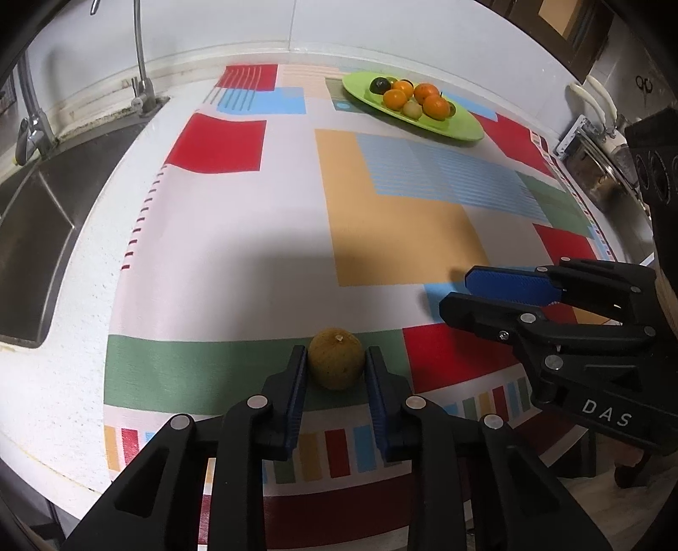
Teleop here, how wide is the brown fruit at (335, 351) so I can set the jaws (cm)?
2.4 centimetres
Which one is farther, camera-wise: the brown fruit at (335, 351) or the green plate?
The green plate
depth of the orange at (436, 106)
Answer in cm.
27.6 centimetres
